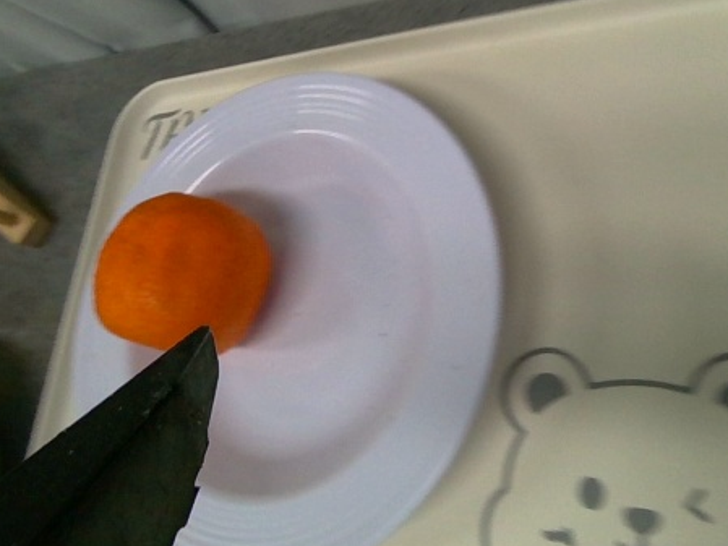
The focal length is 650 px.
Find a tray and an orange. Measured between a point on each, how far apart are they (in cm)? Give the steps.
Tray: pixel (647, 130), depth ≈ 26.7 cm
Orange: pixel (182, 263), depth ≈ 26.8 cm
Offset in the image plane ≈ 20.1 cm
Depth offset = 26.8 - 26.7 = 0.1 cm
Total distance = √(offset in the image plane² + depth offset²) = √(20.1² + 0.1²) = 20.1 cm
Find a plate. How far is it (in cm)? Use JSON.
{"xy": [347, 400], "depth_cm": 28.0}
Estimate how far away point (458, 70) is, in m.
0.317
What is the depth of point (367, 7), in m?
0.359
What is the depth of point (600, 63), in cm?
28.6
